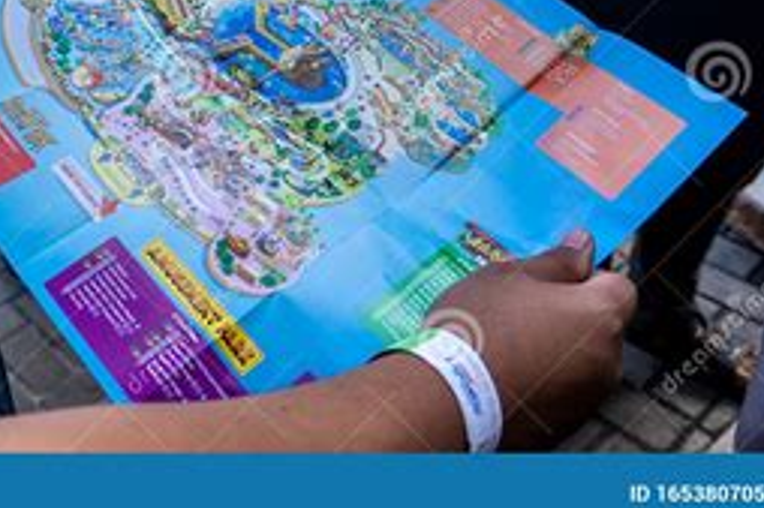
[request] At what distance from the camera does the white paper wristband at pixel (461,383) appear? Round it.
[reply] approximately 76 centimeters
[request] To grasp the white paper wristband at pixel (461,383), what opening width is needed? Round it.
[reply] approximately 2 centimeters
